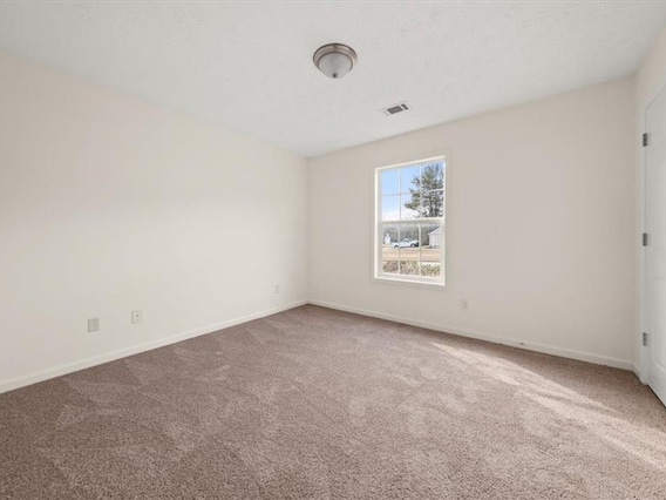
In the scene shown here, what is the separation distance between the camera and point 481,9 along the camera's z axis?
179 cm

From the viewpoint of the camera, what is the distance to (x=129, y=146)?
2791 mm

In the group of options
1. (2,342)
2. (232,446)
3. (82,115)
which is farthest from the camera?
(82,115)

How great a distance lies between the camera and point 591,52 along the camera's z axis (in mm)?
2201

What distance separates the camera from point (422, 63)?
2313 millimetres

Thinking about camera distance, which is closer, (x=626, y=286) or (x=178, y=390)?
(x=178, y=390)

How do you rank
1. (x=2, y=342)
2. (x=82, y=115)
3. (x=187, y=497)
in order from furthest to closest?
(x=82, y=115) > (x=2, y=342) > (x=187, y=497)

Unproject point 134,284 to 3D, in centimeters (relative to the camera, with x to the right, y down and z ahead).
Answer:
(-197, 34, 285)

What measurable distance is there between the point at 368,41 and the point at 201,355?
3.01 metres

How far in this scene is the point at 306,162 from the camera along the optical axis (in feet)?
16.1

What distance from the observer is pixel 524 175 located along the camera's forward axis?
2997 millimetres

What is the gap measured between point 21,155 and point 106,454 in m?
2.26

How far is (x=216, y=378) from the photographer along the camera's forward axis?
2.36 m

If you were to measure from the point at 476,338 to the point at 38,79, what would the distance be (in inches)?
184

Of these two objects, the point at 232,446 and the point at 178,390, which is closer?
the point at 232,446

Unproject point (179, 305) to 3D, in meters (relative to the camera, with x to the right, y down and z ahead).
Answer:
(-1.71, 0.62, 3.22)

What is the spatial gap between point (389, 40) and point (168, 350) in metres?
3.33

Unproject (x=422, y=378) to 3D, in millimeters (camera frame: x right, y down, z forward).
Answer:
(724, 1040, 2396)

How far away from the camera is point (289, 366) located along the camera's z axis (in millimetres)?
2595

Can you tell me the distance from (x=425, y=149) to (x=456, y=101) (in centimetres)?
77

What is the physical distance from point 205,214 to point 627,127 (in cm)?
414

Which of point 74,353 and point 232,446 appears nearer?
point 232,446

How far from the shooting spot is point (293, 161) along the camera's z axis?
4.67 meters
